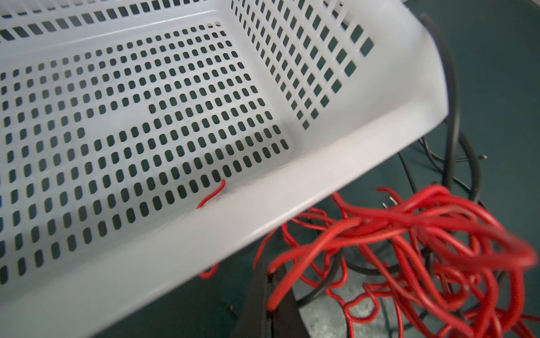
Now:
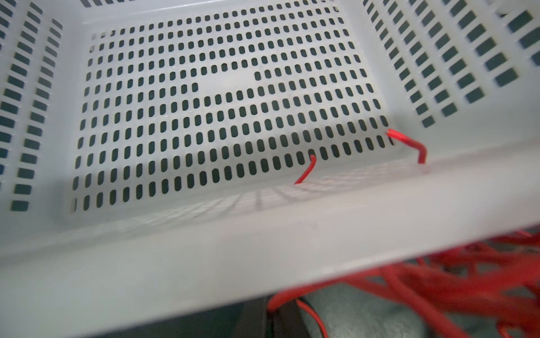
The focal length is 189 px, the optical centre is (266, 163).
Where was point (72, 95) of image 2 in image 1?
out of view
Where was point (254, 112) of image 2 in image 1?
[152, 146]
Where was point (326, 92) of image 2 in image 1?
[223, 113]
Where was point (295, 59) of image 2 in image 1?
[188, 86]
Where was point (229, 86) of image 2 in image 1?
[122, 125]
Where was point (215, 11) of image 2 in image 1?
[96, 47]
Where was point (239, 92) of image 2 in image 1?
[133, 129]
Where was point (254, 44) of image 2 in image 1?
[145, 77]
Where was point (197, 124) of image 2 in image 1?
[88, 172]
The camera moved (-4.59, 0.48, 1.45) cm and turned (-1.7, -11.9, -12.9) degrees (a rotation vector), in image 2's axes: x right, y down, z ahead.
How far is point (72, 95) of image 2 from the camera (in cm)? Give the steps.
Match in image 1: out of view, so can't triangulate
Estimated depth: about 16.4 cm
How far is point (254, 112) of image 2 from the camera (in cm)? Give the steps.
Match in image 1: (152, 146)
Lens distortion: small
Without the rotation = (152, 146) rotated by (1.7, 11.9, 12.9) degrees = (206, 123)
Disparity in x = 206 - 254 = -48 px
Pixels from centre = 206 - 266 = -60 px
Depth = (focal length * move right - pixels from centre * move ahead) / disparity = (189 * (-4.59) - (-60) * 1.45) / (-48) = (-867.51 - (-87)) / (-48) = -780.51 / (-48) = 16.3 cm
